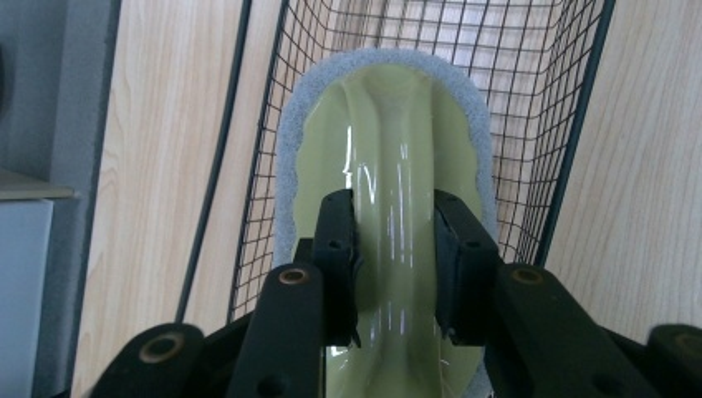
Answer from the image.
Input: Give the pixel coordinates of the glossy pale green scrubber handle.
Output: (398, 166)
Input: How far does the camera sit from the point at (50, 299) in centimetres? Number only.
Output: 121.5
